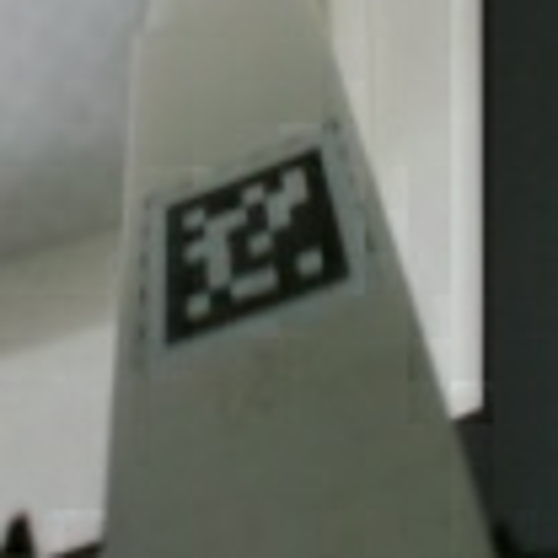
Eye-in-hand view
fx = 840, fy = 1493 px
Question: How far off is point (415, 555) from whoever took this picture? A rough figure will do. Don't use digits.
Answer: eight centimetres

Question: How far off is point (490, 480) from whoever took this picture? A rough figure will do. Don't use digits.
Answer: twenty-two centimetres

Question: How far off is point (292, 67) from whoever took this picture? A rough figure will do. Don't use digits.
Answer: thirteen centimetres

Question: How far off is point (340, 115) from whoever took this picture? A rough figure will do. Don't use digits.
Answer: twelve centimetres

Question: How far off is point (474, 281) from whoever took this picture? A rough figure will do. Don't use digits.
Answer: eighteen centimetres

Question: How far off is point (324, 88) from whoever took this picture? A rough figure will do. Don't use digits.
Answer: thirteen centimetres

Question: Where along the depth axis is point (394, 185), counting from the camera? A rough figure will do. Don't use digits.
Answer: seventeen centimetres

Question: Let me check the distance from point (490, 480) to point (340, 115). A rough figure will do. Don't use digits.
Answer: twelve centimetres

